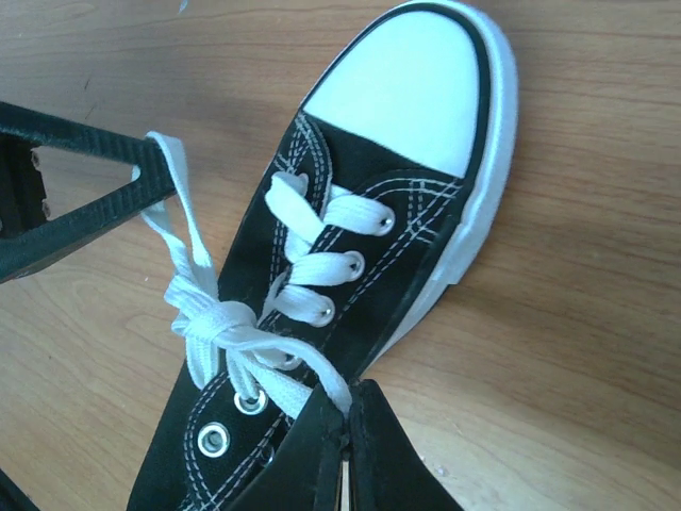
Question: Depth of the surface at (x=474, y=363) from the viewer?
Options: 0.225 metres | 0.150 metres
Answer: 0.150 metres

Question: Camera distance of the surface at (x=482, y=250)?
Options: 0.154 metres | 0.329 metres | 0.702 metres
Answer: 0.154 metres

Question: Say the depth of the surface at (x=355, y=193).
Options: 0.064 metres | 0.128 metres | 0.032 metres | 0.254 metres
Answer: 0.128 metres

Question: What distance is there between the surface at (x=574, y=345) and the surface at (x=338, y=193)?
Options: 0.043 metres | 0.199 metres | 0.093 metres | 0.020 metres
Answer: 0.093 metres

